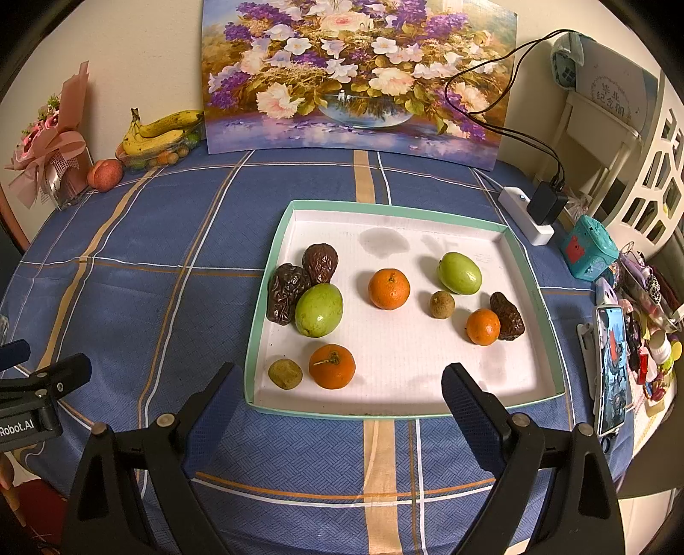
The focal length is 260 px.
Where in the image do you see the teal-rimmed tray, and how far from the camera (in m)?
(273,256), 0.247 m

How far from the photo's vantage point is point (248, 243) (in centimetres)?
28.9

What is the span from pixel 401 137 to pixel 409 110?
5.6 centimetres

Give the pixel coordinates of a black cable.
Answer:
(514,132)

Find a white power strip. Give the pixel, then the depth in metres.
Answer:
(524, 214), 0.332 metres

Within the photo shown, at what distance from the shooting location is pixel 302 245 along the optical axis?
0.288 meters

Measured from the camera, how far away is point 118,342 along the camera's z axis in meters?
0.206

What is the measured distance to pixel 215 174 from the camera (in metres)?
0.374

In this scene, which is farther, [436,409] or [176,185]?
[176,185]

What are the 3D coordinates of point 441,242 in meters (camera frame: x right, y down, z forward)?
(0.126, -0.063, 0.306)

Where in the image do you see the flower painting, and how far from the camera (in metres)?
(355, 77), 0.335 metres

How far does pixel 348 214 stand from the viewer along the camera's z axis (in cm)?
30.4

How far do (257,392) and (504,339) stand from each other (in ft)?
0.783

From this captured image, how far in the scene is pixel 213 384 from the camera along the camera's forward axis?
85 mm

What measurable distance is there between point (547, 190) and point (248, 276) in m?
0.422

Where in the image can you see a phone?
[614, 367]

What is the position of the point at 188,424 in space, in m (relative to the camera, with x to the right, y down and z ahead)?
(-0.048, 0.041, 0.064)

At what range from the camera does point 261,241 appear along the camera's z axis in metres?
0.292

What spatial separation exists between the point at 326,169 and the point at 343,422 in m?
0.354

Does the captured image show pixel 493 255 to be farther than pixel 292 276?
Yes

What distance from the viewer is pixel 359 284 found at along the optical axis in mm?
263

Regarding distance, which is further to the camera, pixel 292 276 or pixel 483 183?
pixel 483 183
